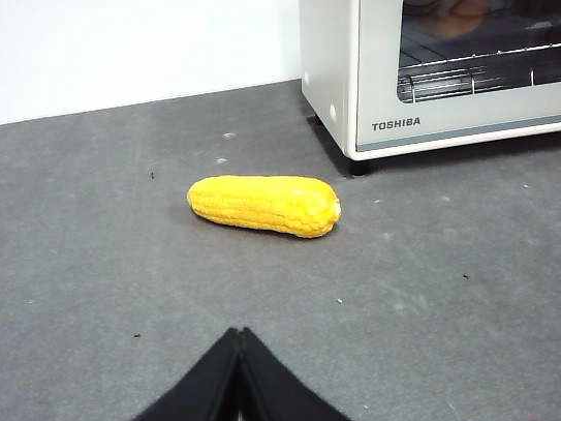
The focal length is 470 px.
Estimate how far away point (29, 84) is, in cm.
69.3
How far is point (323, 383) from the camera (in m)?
0.25
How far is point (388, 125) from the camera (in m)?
0.40
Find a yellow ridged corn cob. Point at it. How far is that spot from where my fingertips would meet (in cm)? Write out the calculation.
Where the fingertips would meet: pixel (241, 361), depth ≈ 12.3 cm
Yellow ridged corn cob: pixel (298, 206), depth ≈ 34.3 cm
Ahead = object depth - fingertip depth = 34.3 - 12.3 = 22.0 cm
Right of the fingertips ≈ 4.3 cm
Down from the fingertips ≈ -6.1 cm
Distance = √(ahead² + right² + down²) = √(22.0² + 4.3² + (-6.1)²) = 23.2 cm
